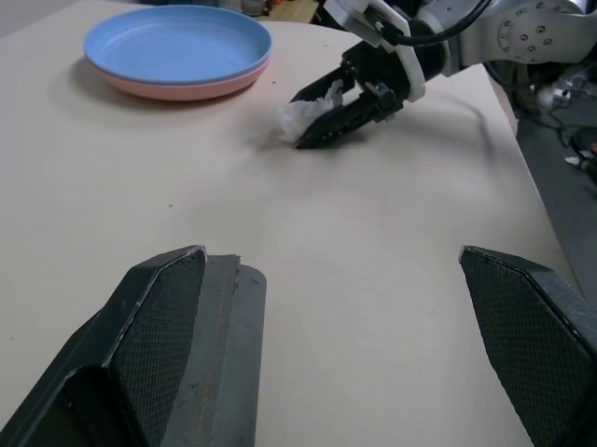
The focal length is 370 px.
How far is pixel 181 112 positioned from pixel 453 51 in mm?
255

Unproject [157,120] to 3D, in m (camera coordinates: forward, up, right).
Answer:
(0.341, 0.099, -0.134)

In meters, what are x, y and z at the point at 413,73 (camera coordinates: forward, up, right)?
(0.294, 0.124, 0.092)

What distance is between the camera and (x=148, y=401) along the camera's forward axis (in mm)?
65

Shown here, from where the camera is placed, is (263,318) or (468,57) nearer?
(263,318)

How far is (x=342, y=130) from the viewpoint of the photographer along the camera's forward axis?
1.033ft

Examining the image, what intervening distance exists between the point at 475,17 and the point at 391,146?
4.53 inches

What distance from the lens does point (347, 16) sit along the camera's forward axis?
0.258m

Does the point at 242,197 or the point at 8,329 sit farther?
the point at 242,197

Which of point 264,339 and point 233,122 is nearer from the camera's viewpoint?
point 264,339

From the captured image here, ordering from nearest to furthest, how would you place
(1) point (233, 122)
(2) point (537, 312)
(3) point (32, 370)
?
(2) point (537, 312)
(3) point (32, 370)
(1) point (233, 122)

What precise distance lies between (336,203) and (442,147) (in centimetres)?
13.3

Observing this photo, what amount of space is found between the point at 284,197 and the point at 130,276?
0.204 m

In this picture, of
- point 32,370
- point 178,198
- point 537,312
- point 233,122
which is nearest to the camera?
point 537,312

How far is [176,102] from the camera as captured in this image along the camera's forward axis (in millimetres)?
366

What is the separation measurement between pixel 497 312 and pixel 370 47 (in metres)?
0.277

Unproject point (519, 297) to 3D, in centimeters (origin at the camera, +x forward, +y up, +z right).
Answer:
(7.5, -1.5, 4.5)

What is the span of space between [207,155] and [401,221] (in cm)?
16.6

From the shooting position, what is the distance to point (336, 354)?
18.9 centimetres

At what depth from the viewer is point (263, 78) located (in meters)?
0.413

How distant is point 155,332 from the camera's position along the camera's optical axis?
69 mm

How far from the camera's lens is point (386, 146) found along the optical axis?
32.9 centimetres

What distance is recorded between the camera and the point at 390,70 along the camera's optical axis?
298 mm
